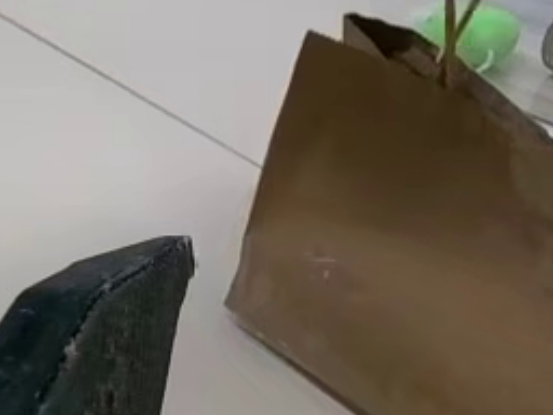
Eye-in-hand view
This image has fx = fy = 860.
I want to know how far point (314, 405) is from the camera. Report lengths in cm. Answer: 35.8cm.
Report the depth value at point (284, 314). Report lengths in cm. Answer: 37.2cm.
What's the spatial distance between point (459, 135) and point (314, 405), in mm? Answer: 132mm.
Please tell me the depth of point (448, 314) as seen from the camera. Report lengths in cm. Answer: 31.6cm.
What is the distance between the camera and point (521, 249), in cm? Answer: 29.2cm.
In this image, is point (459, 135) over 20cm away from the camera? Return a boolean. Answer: True
